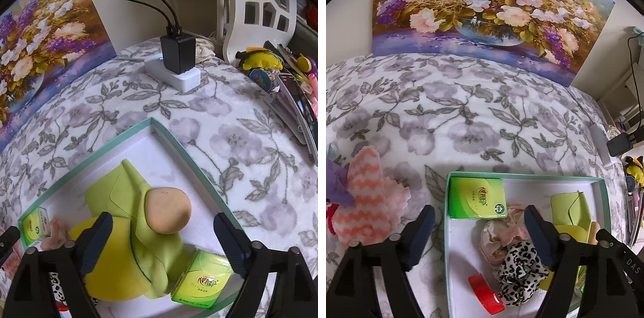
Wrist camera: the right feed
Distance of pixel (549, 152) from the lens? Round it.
Maybe 0.25 m.
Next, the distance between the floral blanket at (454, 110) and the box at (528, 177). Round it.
Roughly 0.15 m in a straight line.
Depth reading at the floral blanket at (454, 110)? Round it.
I'd estimate 0.23 m.
